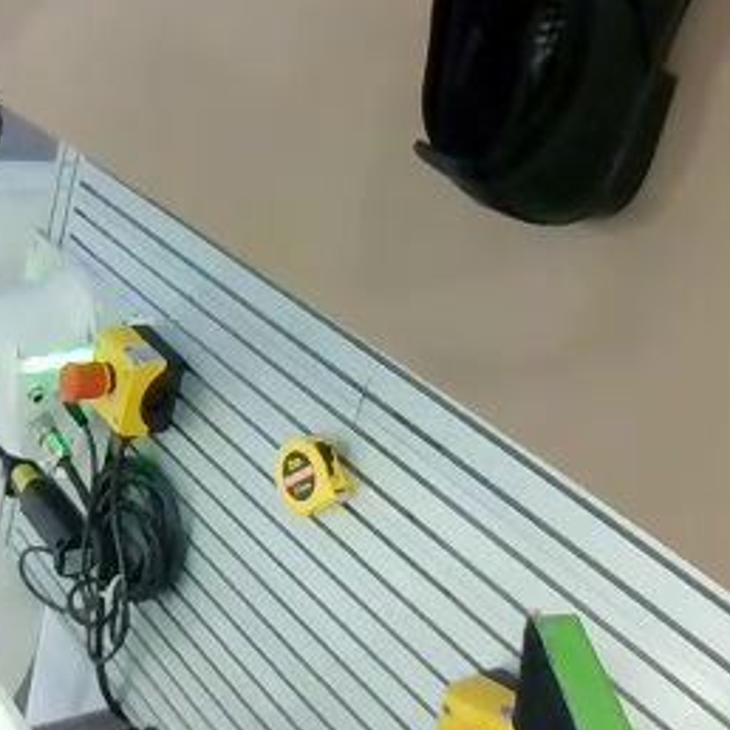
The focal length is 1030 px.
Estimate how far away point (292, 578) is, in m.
0.84
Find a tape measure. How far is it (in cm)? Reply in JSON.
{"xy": [315, 476], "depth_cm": 77.4}
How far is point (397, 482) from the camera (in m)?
0.74
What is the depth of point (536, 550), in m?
0.64
